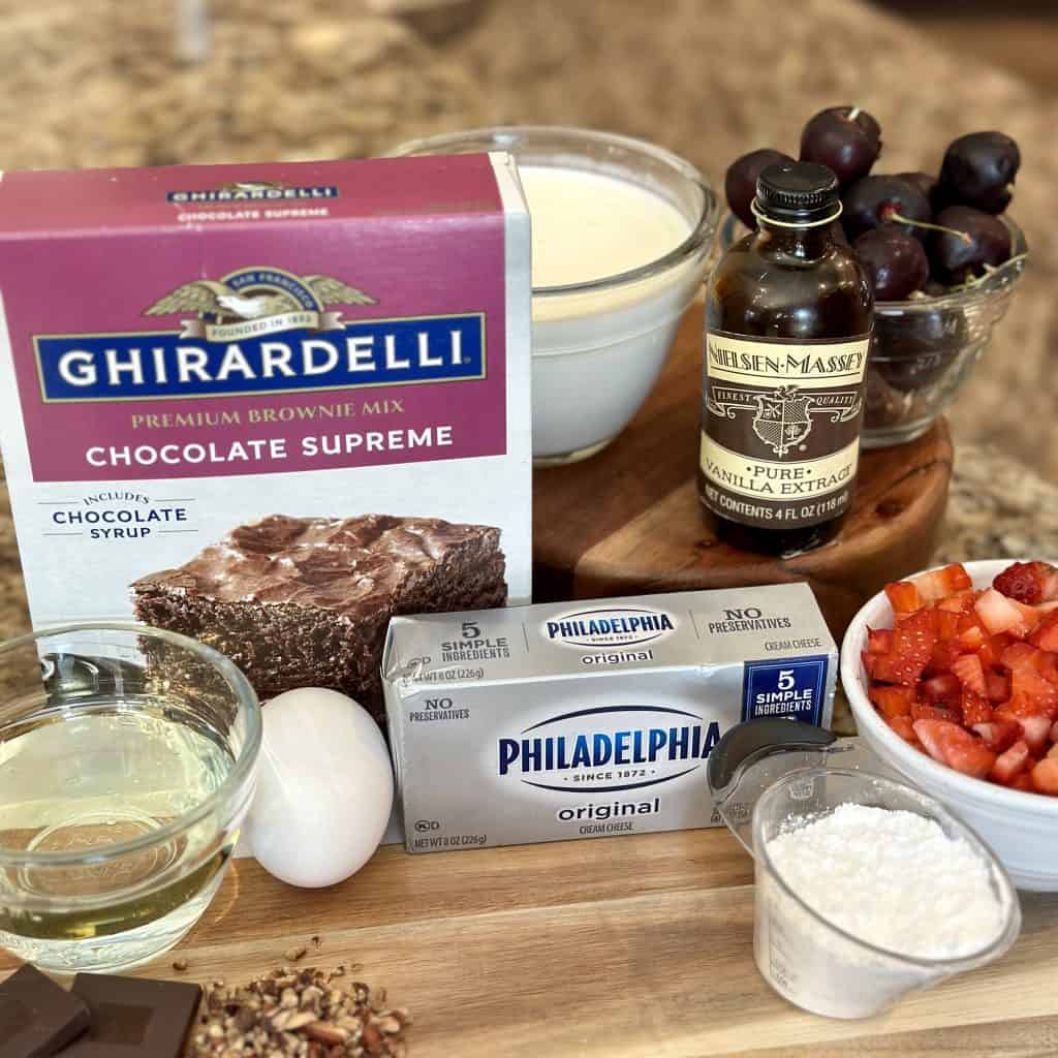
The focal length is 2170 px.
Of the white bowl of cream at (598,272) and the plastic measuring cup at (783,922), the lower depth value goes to the plastic measuring cup.
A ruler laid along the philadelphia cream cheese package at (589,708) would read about 13 cm.
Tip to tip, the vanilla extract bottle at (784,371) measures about 12 cm.
